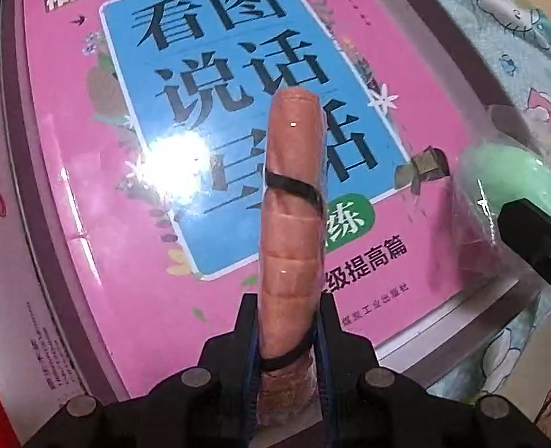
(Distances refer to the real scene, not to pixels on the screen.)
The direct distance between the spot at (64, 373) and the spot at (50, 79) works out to 0.14 m.
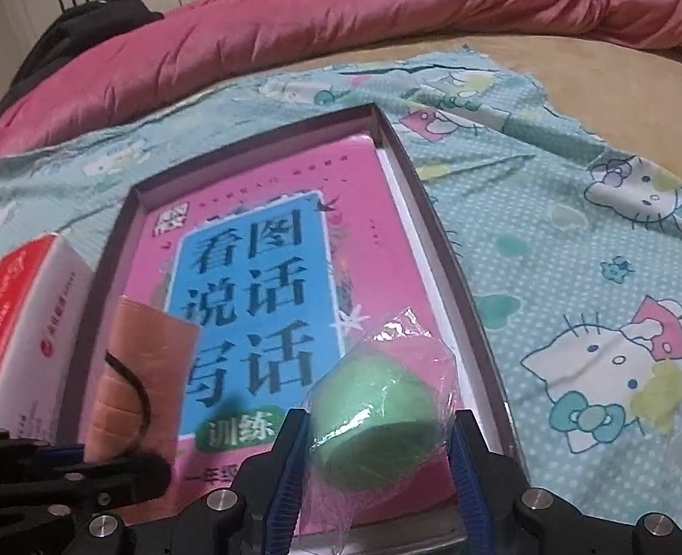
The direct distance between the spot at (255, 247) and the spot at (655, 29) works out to 0.84 m.
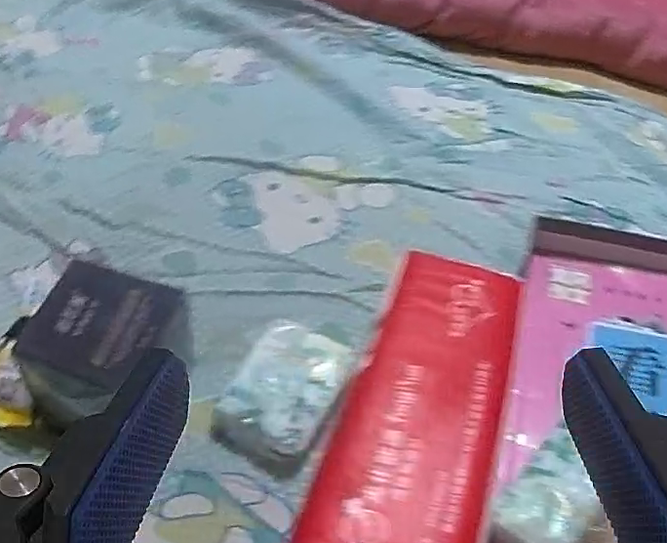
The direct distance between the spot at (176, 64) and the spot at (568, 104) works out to 0.38 m.
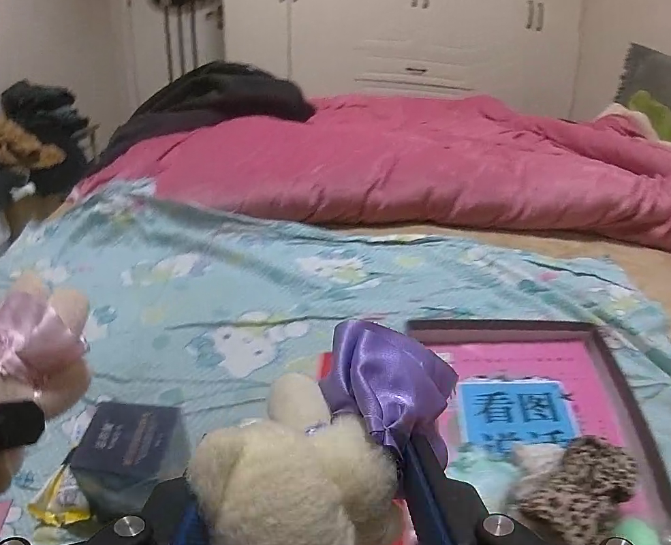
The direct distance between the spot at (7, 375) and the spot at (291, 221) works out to 0.55 m.
